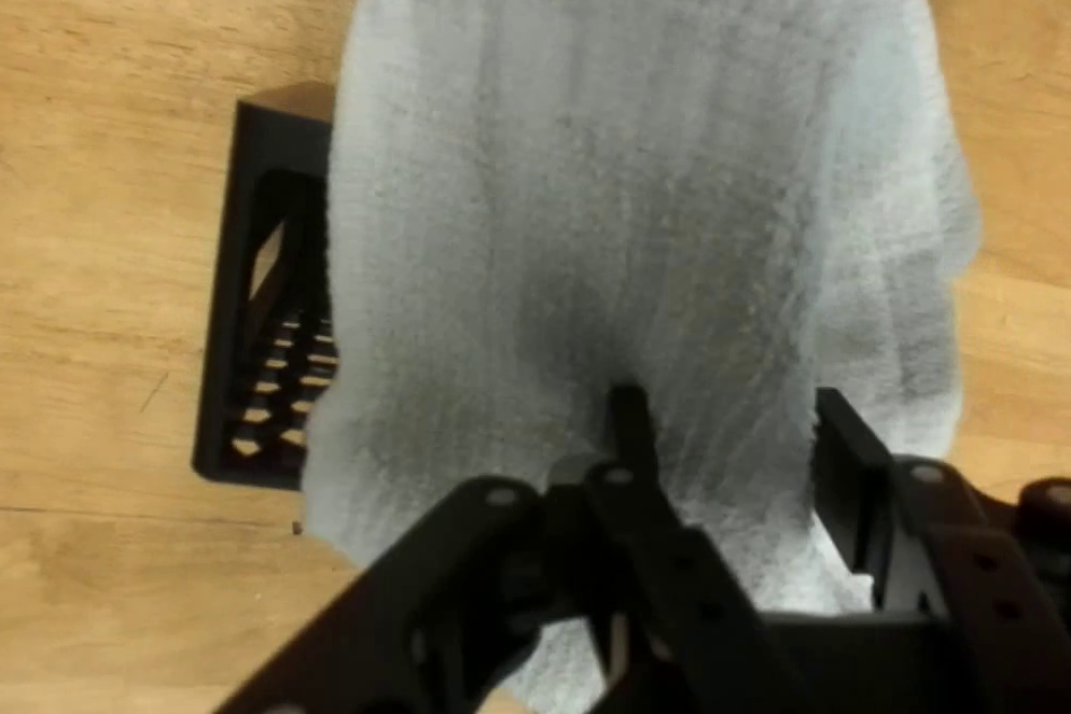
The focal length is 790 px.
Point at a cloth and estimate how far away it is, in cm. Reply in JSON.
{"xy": [582, 186], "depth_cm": 13.7}
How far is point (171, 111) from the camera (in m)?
0.26
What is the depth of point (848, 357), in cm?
16.5
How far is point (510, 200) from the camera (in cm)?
13.9
